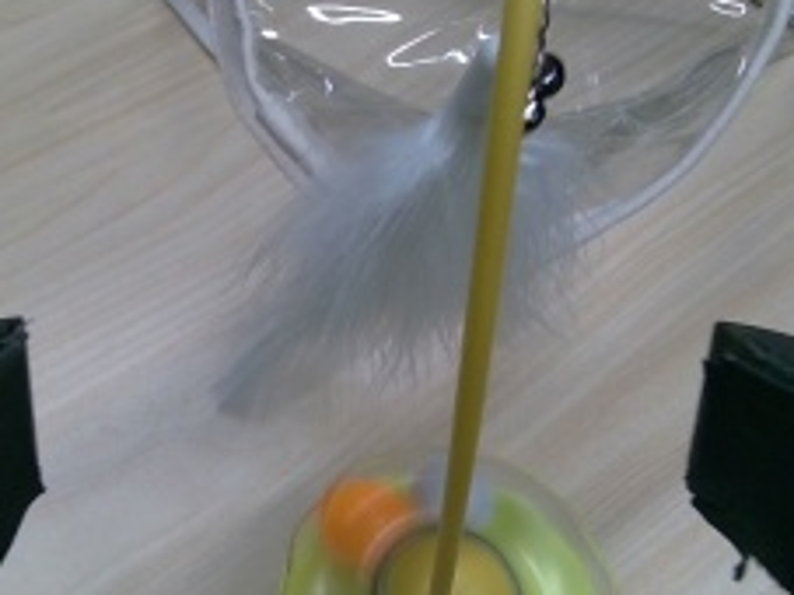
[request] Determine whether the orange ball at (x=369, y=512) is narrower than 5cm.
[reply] Yes.
